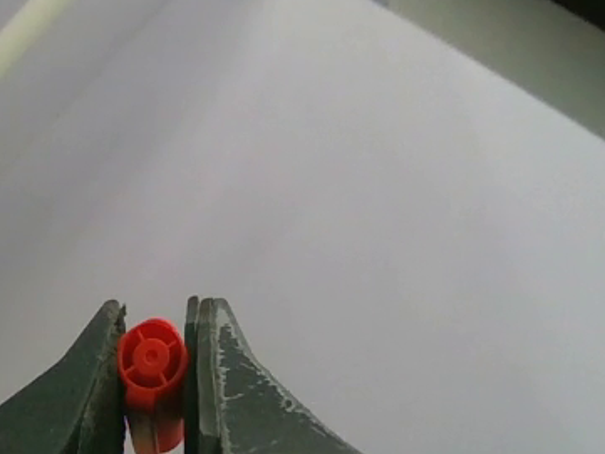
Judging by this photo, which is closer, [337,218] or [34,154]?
[337,218]

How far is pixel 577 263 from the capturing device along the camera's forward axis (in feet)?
2.665

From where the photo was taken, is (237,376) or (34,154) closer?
(237,376)

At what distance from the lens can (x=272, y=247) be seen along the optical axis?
2.882ft

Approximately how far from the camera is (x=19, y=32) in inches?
21.35

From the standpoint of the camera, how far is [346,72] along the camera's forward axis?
3.027ft

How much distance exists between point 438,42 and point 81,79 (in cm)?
48.0

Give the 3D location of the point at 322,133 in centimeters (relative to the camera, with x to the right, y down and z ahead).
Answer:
(2.2, -11.8, 90.7)

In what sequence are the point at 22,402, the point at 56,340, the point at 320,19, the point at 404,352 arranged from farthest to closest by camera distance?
the point at 320,19 → the point at 56,340 → the point at 404,352 → the point at 22,402

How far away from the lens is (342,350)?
0.831 metres

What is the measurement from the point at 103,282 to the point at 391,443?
39.5 centimetres

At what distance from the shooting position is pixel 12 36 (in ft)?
1.775

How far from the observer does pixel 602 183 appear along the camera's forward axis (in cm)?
82.9

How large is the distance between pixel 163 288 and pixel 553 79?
5.013ft

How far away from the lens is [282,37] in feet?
3.127

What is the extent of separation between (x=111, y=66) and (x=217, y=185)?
0.817 feet

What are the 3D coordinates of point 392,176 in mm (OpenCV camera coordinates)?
(104, -61, 875)

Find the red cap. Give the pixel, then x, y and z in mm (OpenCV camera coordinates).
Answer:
(153,362), at (-25, 22, 117)
